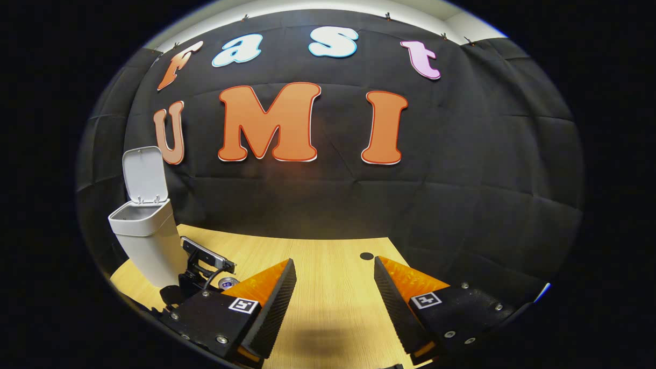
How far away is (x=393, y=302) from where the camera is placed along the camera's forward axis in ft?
0.258

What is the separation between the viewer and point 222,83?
0.441m

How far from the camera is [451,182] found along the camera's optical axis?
0.609 metres

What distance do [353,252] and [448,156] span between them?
59.3 centimetres

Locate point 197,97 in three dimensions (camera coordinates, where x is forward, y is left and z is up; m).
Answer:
(0.442, 0.512, 0.389)

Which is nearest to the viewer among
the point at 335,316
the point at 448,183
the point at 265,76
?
the point at 335,316

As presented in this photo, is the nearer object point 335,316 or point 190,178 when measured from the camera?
point 335,316

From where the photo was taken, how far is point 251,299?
0.075 meters

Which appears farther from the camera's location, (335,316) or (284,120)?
(284,120)

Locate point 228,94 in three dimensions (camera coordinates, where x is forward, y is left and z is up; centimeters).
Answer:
(45.0, 34.8, 35.9)

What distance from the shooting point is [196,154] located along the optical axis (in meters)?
0.513

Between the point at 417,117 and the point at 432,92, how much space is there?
0.161m

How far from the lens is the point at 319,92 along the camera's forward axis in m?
0.483

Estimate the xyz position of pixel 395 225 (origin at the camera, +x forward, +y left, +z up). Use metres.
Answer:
(0.688, -0.293, -0.200)

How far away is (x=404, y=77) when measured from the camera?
1.583 feet

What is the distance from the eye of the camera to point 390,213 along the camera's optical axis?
66.5 centimetres

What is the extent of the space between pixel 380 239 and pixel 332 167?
43.4 cm

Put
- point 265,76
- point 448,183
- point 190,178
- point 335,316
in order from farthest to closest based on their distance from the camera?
point 448,183 > point 190,178 > point 265,76 > point 335,316

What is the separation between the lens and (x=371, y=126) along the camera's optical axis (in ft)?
1.766

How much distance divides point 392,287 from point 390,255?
1.924ft

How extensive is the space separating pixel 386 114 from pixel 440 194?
44.1 centimetres

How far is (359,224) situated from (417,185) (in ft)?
0.962
